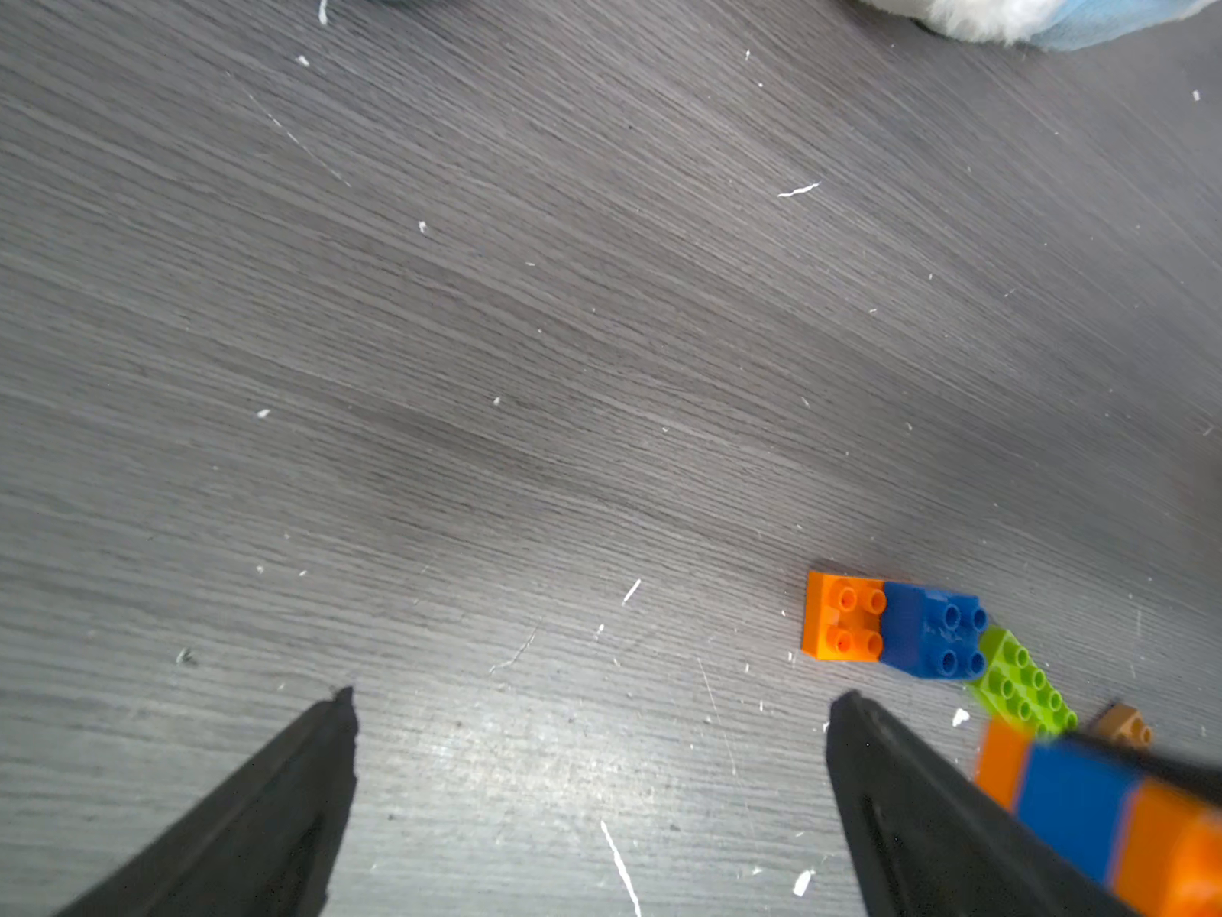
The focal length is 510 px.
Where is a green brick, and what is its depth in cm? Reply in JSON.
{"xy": [1024, 688], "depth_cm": 24.4}
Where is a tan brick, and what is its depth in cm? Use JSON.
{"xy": [1126, 723], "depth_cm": 27.5}
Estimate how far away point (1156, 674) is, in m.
0.301
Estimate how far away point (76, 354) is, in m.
0.134
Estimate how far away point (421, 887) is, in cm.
15.7
